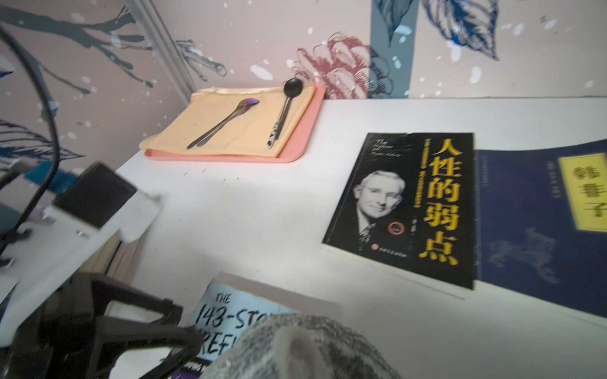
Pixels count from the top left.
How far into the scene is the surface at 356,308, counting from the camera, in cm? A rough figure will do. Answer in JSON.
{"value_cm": 19}
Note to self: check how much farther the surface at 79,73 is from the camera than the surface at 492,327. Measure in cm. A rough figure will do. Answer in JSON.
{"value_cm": 25}
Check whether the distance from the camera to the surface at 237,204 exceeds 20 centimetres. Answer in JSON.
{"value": true}
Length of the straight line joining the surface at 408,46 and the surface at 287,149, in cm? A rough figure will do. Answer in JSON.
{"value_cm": 26}
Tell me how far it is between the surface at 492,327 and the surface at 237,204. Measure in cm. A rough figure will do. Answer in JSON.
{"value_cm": 29}
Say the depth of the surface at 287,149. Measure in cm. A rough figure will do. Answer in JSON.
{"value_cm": 35}
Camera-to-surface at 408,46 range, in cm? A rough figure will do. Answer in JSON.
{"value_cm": 36}
